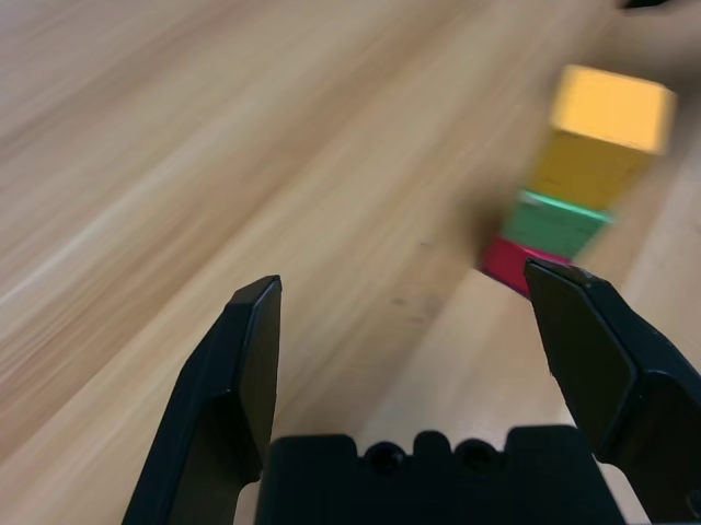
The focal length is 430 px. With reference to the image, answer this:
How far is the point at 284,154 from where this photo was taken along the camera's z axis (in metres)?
0.324

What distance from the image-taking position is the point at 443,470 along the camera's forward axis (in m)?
0.058

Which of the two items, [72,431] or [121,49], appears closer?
[72,431]

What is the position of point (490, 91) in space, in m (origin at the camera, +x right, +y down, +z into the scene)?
(0.113, -0.143, 0.354)

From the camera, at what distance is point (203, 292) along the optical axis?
0.875 feet

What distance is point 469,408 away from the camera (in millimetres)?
233

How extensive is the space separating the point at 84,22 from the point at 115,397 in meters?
0.370

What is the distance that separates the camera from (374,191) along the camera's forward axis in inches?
12.07

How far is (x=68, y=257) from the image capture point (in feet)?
0.911

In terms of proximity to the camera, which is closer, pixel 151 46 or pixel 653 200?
pixel 653 200

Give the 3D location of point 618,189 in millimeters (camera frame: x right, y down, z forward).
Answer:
(108, -31, 174)

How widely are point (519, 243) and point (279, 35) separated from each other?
300mm

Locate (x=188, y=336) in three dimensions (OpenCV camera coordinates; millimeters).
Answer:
(-95, 42, 252)

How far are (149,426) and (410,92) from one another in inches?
11.98

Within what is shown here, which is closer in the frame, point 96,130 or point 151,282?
point 151,282

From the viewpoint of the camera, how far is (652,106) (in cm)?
16.5

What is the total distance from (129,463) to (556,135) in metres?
0.248

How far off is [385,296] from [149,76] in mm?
285

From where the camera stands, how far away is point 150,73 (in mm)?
369

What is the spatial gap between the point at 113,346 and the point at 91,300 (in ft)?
0.119

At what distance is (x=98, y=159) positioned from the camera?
322 mm

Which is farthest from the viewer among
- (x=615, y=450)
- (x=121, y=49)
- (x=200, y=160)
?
(x=121, y=49)

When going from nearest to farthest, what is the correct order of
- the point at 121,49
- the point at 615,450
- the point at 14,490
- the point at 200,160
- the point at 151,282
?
the point at 615,450, the point at 14,490, the point at 151,282, the point at 200,160, the point at 121,49
